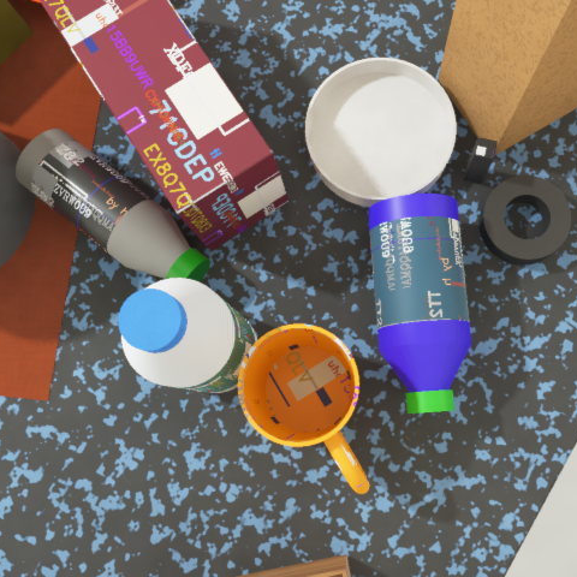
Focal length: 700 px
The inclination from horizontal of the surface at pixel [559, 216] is 0°.
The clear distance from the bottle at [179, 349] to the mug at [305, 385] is 5 mm.
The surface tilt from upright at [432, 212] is 71°.
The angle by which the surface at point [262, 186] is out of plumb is 0°.
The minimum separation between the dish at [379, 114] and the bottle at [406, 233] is 9 mm.
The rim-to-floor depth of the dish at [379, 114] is 17 mm.
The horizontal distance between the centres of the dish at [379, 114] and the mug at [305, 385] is 189 mm.
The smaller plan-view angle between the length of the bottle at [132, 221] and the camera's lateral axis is 39°.
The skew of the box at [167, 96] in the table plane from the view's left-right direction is 57°.
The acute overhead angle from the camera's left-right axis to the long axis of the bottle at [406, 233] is 87°.
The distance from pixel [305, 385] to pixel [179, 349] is 145 mm.
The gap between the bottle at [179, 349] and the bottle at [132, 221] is 11 mm.
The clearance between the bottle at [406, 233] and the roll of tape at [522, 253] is 20 mm.
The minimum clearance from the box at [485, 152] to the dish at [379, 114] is 13 mm.
